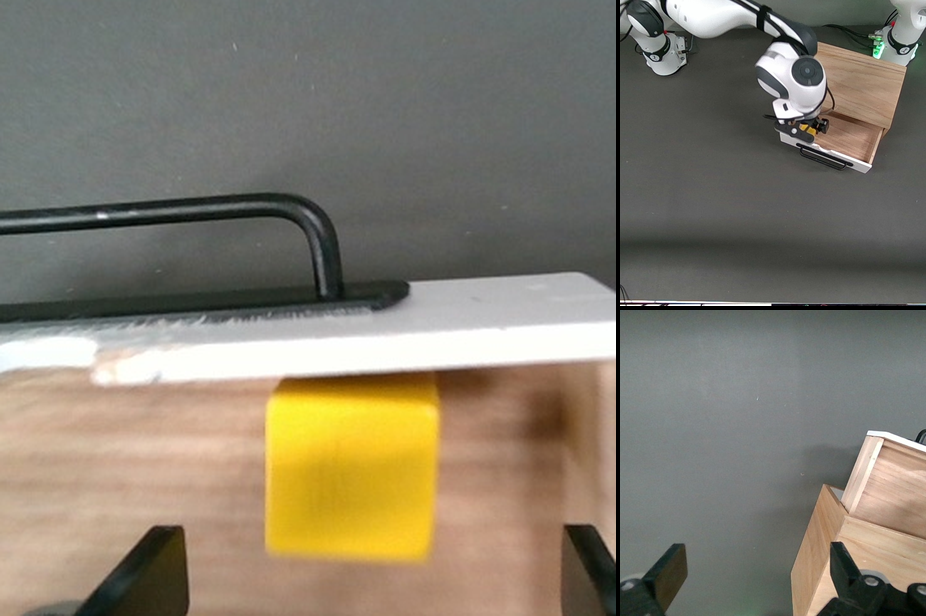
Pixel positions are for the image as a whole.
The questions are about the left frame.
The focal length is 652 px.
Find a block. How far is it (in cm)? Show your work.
Position in the image: (351, 467)
Edge pixels: (266, 466), (438, 469)
Size in pixels = sqrt((438 - 266)^2 + (469 - 466)^2) = 172 px
True size: about 4.8 cm
Depth = focal length * true size / size in pixels = 652 * 4.8 / 172 = 18.2 cm
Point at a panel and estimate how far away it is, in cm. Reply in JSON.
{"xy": [365, 336], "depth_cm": 16.4}
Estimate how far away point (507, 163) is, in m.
0.330
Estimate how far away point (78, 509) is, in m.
0.253
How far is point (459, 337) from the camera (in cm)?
16.4
